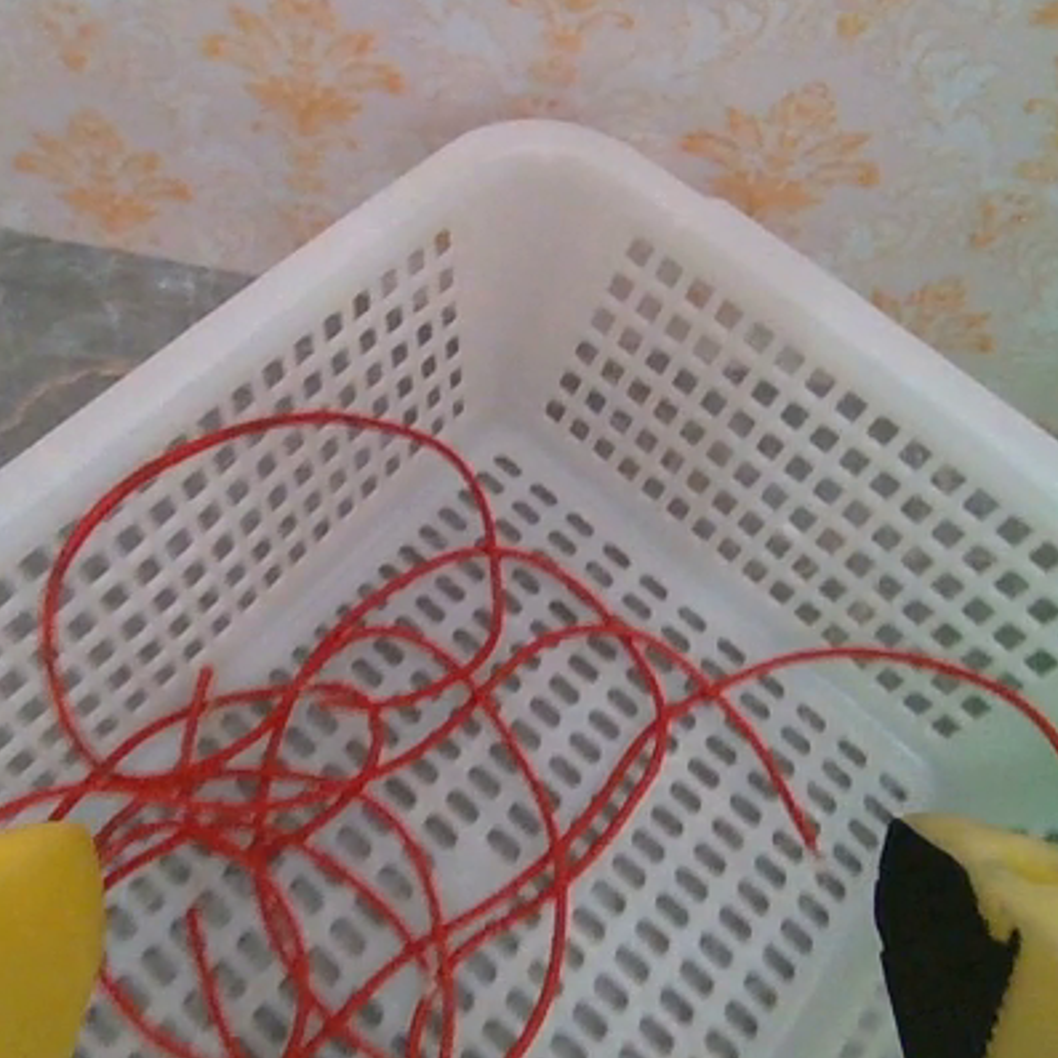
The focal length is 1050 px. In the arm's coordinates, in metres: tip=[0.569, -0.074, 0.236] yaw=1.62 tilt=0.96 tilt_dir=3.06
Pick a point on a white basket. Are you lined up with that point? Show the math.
White basket: at (696, 422)
Where the gripper would land if lowered vertically: (345, 991)
Gap right in the picture ≈ 0.096 m
Gap up in the picture ≈ 0.155 m
Picture right, in the arm's axes = (cos(yaw), sin(yaw)) = (cos(1.62), sin(1.62)) = (-0.049, 0.999)
Picture up, in the arm's axes = (-sin(yaw), cos(yaw)) = (-0.999, -0.049)
Move = gap right · picture right + gap up · picture up = 0.096 · (-0.049, 0.999) + 0.155 · (-0.999, -0.049) = (-0.160, 0.088) m
Goal = tip + move = (0.569, -0.074) + (-0.160, 0.088) = (0.409, 0.014) m
Length of the move = √((-0.160)² + 0.088²) = 0.183 m
Lined up (within 0.02 m)? 0.183 ≥ 0.02, so no
